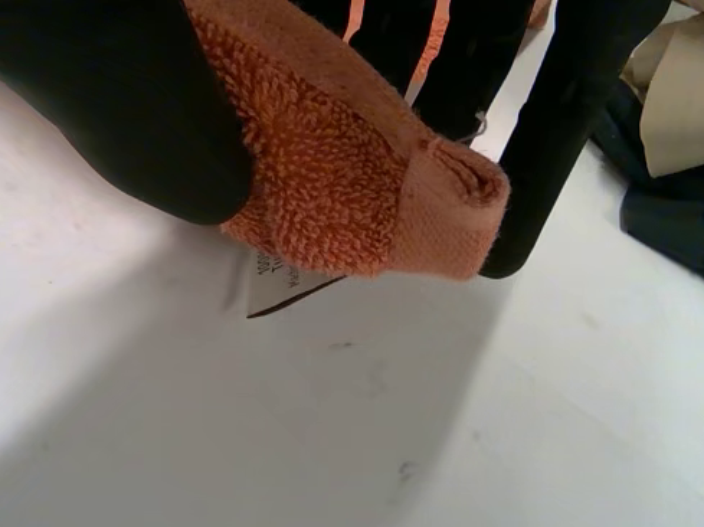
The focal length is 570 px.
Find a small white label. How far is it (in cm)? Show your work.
Pixel: (287, 284)
Edge pixels: (246, 284), (331, 284)
Size in pixels = 331 - 246 = 85 px
True size: about 2.4 cm
Distance = focal length * true size / size in pixels = 570 * 2.4 / 85 = 16.1 cm
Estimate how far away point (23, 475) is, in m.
0.104
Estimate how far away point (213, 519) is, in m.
0.110
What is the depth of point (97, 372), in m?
0.122
